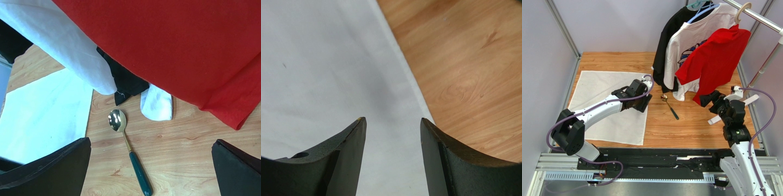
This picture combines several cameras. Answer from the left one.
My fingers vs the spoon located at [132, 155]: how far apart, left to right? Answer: 3.2 centimeters left
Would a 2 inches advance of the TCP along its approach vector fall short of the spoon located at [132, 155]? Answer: Yes
